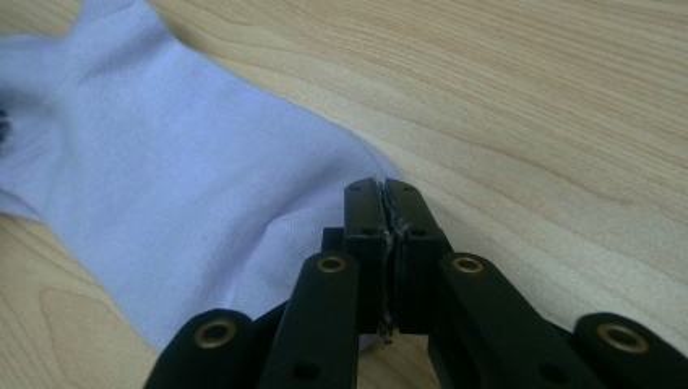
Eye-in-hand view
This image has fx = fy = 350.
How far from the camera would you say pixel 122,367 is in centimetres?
Roughly 11.0 cm.
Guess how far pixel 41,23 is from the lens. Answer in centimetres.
The camera is 17.2 cm from pixel 41,23.
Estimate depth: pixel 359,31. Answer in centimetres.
Looks like 14.5 cm.
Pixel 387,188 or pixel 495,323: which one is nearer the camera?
Pixel 495,323, by the look of it.
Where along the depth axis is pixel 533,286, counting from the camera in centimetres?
Depth: 10.3 cm.
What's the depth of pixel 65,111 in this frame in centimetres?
12.2 cm or so.
